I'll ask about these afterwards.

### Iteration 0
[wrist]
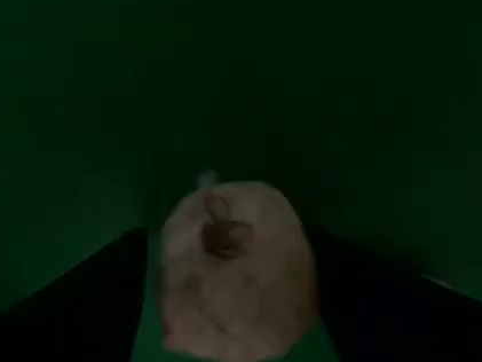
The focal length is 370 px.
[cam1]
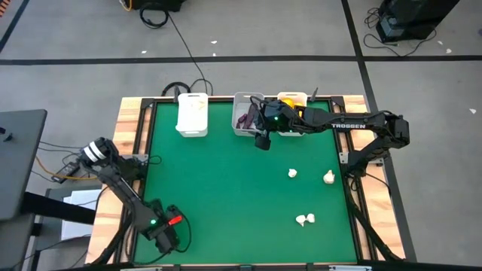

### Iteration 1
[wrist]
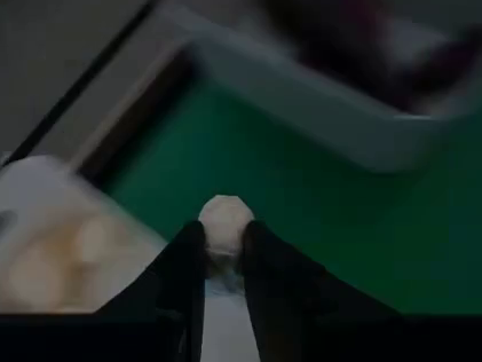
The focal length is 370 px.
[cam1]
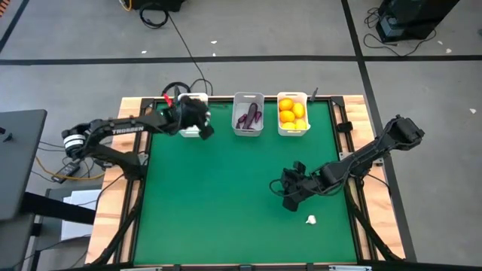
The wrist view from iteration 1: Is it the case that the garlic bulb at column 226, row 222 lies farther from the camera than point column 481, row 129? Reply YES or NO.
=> NO.
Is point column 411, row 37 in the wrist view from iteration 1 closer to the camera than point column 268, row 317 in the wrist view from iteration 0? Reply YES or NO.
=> NO.
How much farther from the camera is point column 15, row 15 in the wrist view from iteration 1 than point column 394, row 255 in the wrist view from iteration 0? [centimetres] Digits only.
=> 160.8
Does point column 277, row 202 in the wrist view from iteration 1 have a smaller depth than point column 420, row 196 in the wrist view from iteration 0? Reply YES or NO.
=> NO.
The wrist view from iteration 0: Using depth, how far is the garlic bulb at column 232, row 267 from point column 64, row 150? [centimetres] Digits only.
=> 6.2
